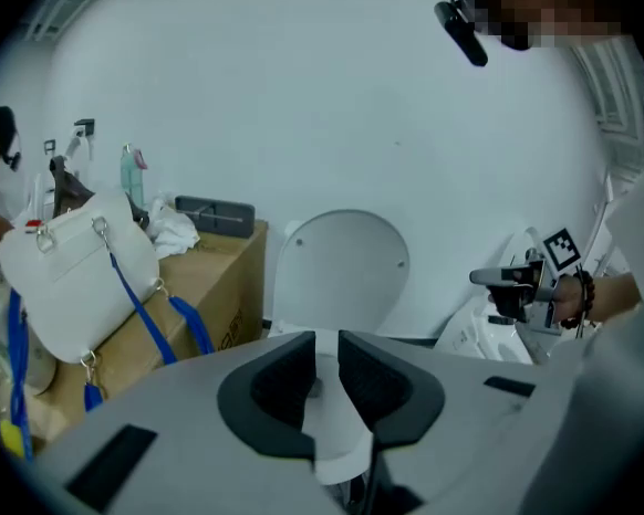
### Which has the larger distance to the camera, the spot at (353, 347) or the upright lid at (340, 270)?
the upright lid at (340, 270)

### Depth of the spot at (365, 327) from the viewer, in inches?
approximately 21.0 inches

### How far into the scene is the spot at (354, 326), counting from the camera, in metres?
approximately 0.532 metres

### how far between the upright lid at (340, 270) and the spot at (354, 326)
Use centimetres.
approximately 22.4 centimetres

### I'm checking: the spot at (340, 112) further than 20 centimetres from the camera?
yep

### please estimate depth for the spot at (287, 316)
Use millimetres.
approximately 513 millimetres

